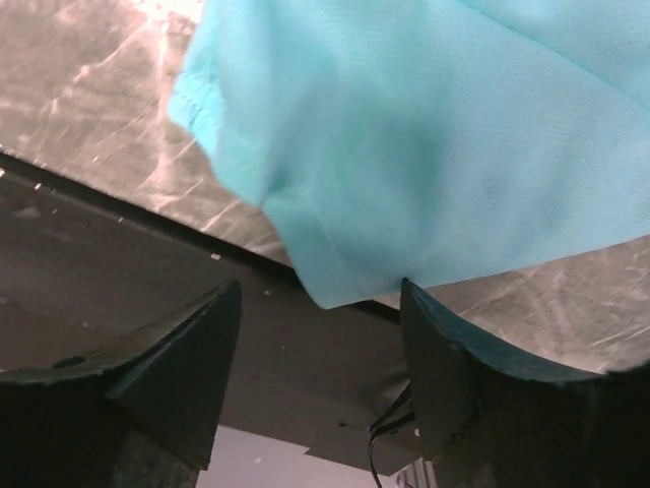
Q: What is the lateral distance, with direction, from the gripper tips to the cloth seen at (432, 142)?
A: 37 millimeters right
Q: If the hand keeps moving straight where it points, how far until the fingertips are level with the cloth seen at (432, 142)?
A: 27 millimeters
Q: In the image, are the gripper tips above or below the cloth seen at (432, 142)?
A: below
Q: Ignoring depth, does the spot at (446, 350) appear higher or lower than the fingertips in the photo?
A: lower
